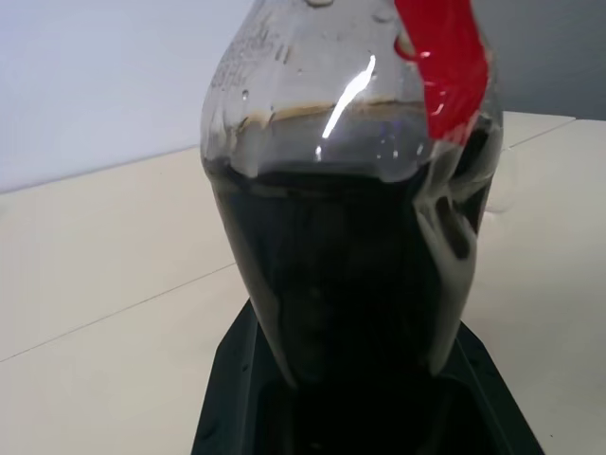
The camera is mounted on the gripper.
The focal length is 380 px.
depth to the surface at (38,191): 50 cm
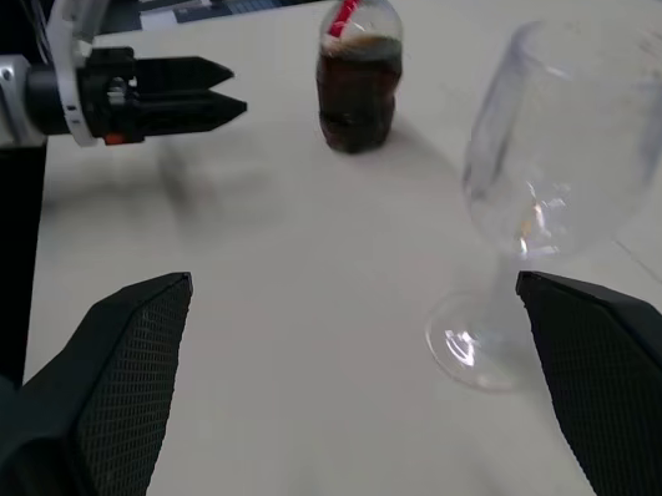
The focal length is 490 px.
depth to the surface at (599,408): 8 cm
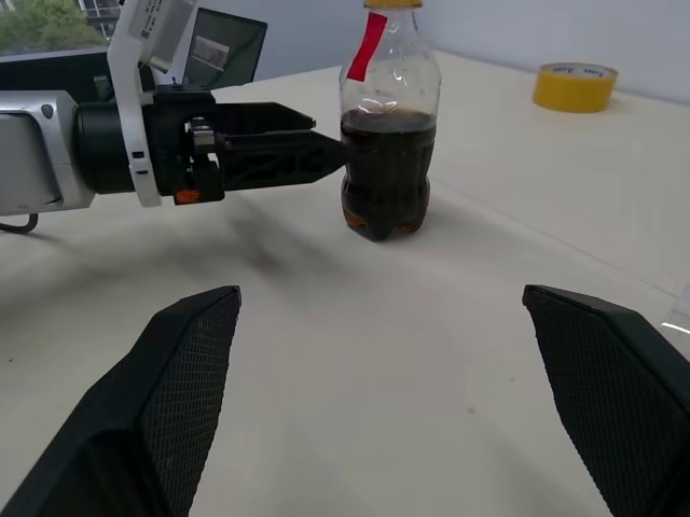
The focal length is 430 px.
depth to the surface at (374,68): 25 cm
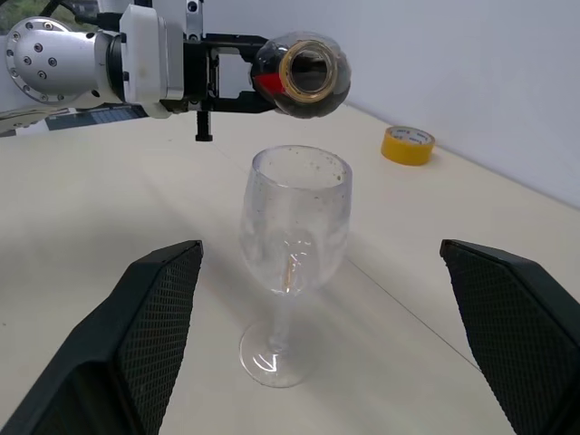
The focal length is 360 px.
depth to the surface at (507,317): 7 cm
